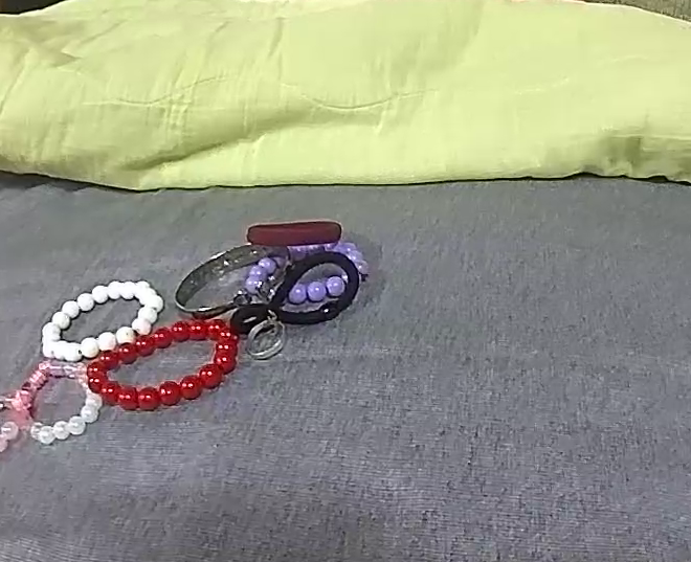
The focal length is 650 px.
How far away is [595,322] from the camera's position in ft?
0.905

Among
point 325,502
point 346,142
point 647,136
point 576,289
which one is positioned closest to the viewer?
point 325,502

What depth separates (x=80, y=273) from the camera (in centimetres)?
36.6

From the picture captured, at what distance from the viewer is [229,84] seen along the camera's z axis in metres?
0.435

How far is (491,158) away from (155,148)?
0.759ft

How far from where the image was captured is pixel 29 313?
339mm

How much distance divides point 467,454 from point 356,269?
0.391ft

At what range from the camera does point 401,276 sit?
0.320 meters

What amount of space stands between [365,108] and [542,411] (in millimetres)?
271

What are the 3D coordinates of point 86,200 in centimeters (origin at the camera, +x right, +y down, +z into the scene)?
(-19.6, -6.8, 46.4)

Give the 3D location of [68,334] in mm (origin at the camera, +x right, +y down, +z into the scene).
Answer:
(-145, 23, 317)

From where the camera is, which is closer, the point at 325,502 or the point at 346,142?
the point at 325,502

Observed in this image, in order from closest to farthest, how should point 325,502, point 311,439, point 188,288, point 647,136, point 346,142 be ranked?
point 325,502
point 311,439
point 188,288
point 647,136
point 346,142

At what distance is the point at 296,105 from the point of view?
0.433 meters

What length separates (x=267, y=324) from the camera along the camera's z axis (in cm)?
28.7

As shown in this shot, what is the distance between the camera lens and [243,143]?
0.446 meters

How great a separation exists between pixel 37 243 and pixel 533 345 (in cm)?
33.3

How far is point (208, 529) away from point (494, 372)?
12.7 cm

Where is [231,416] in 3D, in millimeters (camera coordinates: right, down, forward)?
(-45, 52, 245)

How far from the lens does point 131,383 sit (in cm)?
27.1

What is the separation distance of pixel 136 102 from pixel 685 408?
0.391 meters

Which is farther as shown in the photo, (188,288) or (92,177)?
(92,177)

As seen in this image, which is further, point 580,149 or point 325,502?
point 580,149
